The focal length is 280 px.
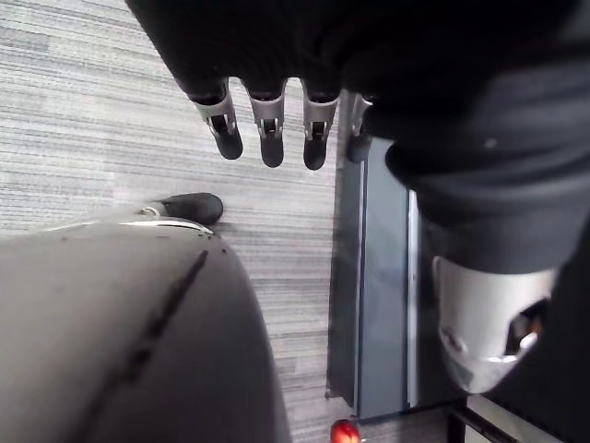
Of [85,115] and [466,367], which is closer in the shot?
[466,367]

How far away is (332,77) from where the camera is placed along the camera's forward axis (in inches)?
3.26

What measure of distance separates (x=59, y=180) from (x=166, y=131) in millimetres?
195

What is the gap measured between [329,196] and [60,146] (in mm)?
503

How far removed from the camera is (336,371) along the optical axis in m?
0.635

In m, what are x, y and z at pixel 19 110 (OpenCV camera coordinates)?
(-0.473, -0.199, 0.461)

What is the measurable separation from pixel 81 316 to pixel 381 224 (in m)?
0.533

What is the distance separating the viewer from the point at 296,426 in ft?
1.991

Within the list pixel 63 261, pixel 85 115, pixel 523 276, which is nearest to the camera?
pixel 523 276

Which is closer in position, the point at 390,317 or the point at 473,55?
the point at 473,55

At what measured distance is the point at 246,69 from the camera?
0.080m

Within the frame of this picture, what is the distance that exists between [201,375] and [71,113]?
592 millimetres

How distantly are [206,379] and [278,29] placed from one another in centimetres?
10.1

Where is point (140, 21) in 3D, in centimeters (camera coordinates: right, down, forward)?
(-4.1, -5.2, 7.0)

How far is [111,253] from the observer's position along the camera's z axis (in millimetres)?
134

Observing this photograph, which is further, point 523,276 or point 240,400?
point 240,400

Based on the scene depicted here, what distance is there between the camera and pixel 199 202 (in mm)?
503

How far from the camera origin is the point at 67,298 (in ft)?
0.319

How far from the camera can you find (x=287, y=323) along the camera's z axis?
605 mm

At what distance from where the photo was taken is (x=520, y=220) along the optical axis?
2.39 inches

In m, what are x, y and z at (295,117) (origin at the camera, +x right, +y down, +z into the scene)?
(-0.017, -0.241, 0.603)

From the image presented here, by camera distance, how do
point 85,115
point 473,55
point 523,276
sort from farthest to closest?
point 85,115 > point 523,276 > point 473,55

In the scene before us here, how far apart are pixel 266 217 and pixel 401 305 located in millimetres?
340
